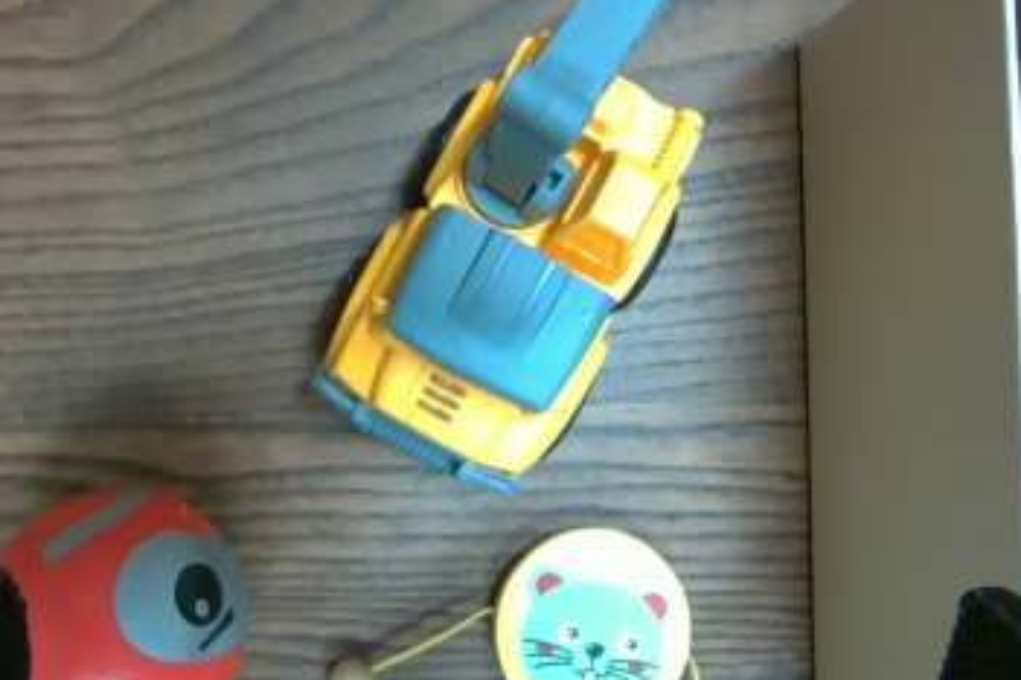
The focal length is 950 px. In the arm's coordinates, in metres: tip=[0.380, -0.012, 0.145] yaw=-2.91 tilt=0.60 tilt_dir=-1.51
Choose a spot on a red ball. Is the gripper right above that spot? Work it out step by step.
Red ball: at (123, 568)
Spot straight below the gripper: (419, 490)
Gap right in the picture ≈ -0.061 m
Gap up in the picture ≈ -0.011 m
Picture right, in the arm's axes = (cos(yaw), sin(yaw)) = (cos(-2.91), sin(-2.91)) = (-0.973, -0.230)
Picture up, in the arm's axes = (-sin(yaw), cos(yaw)) = (0.230, -0.973)
Move = gap right · picture right + gap up · picture up = -0.061 · (-0.973, -0.230) + (-0.011) · (0.230, -0.973) = (0.057, 0.025) m
Goal = tip + move = (0.380, -0.012) + (0.057, 0.025) = (0.437, 0.013) m
Length of the move = √(0.057² + 0.025²) = 0.062 m
Lined up (within 0.02 m)? 0.062 ≥ 0.02, so no
